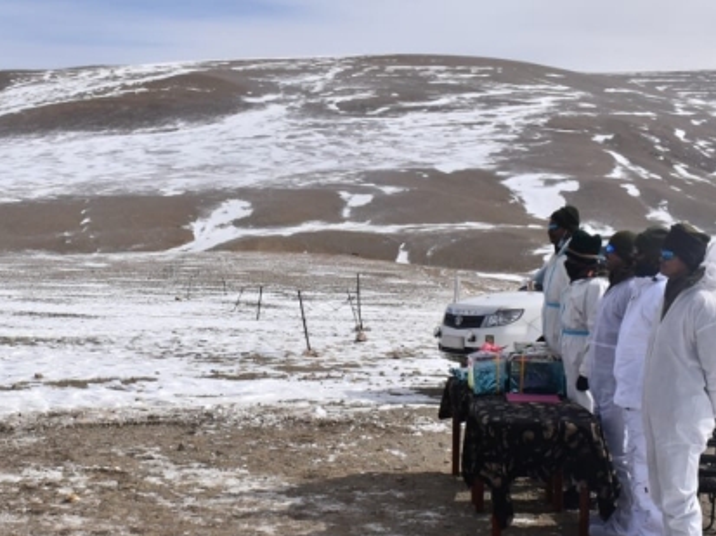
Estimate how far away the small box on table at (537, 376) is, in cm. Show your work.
Opposite edges: (508, 375), (564, 375)
Physical size ≈ 38.7 cm
Apparent size = 564 − 508 = 56 px
Focal length ≈ 1180 px
Depth = focal length × physical size / apparent size = 1180 × 38.7 / 56 = 815.5 cm
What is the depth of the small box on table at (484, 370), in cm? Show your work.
Opposite edges: (481, 350), (481, 395)
Physical size ≈ 31.3 cm
Apparent size = 395 − 350 = 45 px
Depth = focal length × physical size / apparent size = 1180 × 31.3 / 45 = 820.8 cm
